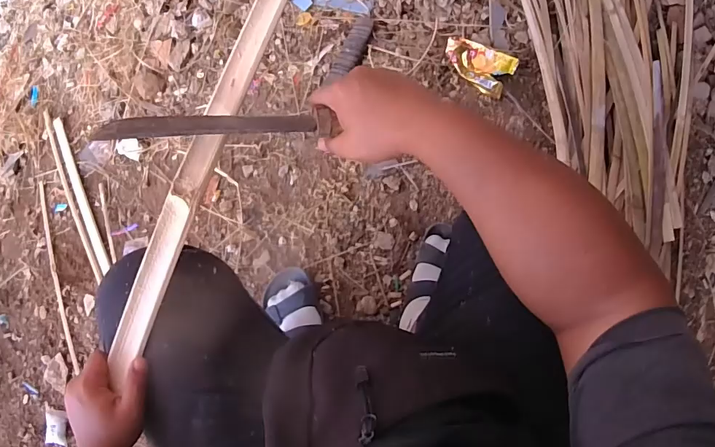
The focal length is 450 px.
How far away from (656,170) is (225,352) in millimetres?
756

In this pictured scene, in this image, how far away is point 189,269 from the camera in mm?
461

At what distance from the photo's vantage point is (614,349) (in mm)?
259

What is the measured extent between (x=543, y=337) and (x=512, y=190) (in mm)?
159

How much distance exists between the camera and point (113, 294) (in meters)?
0.425

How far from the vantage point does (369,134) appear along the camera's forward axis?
1.294 feet

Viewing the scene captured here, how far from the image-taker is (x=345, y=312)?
802mm

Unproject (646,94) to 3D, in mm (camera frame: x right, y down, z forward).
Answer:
(567, -219, 705)

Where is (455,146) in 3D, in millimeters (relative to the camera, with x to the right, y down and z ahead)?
(80, -60, 352)

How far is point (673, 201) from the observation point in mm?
685

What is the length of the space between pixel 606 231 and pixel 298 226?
0.629 meters

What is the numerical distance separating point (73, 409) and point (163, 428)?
0.321 feet

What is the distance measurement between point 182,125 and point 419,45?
639 millimetres

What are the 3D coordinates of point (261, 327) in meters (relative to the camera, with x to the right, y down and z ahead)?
(-0.103, 0.117, 0.482)

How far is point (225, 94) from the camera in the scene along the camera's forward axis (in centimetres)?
41.6

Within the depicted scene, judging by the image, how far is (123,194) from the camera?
2.971ft

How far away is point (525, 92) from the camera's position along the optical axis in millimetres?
839
